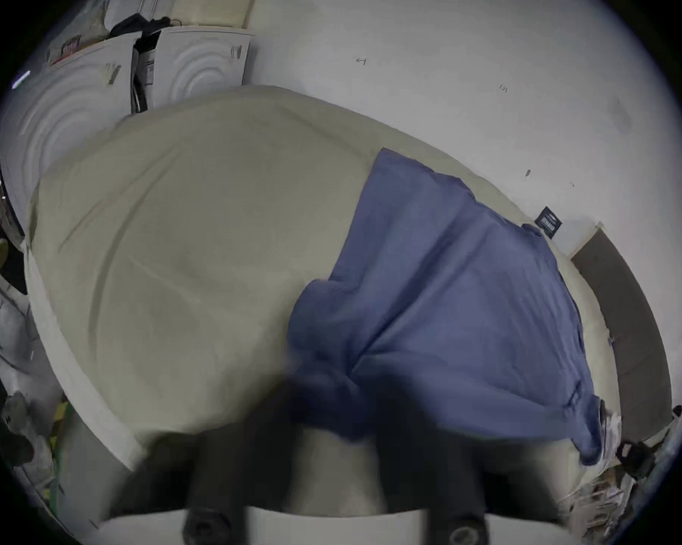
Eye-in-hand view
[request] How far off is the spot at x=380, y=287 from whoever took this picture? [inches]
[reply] 7.1 in
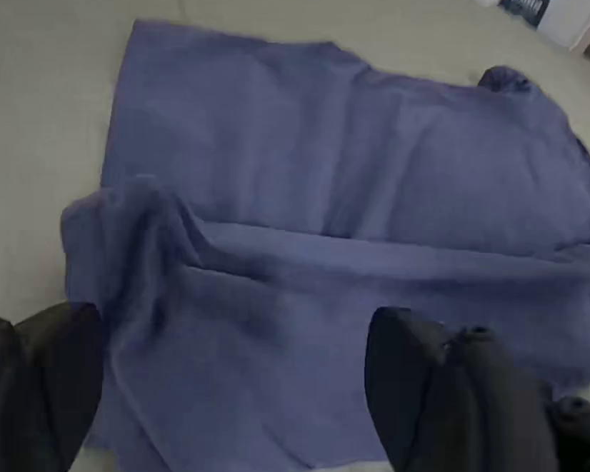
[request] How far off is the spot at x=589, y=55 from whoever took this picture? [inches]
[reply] 39.0 in
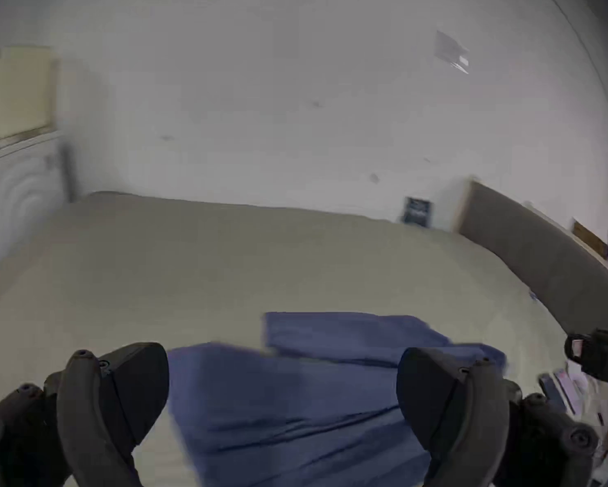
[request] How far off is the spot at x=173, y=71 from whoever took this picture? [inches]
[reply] 28.0 in
